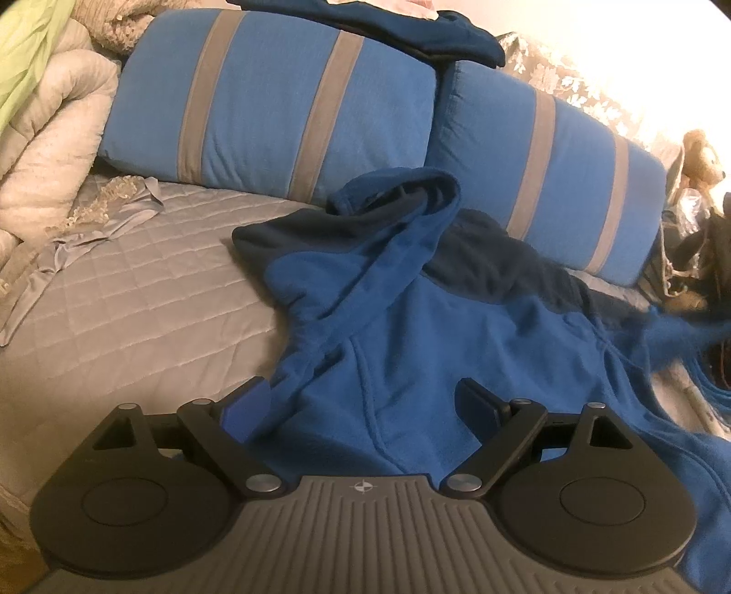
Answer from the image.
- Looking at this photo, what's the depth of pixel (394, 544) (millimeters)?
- Roughly 45 millimeters.
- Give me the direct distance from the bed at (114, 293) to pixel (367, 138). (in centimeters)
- Around 41.1 centimeters.
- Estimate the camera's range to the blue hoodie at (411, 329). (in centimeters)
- That's 31.4 centimeters.
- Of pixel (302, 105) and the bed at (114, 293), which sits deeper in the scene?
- Looks like pixel (302, 105).
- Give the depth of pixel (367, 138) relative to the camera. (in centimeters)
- Around 48.2 centimeters.
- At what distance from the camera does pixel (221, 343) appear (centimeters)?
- Approximately 28.1 centimeters.
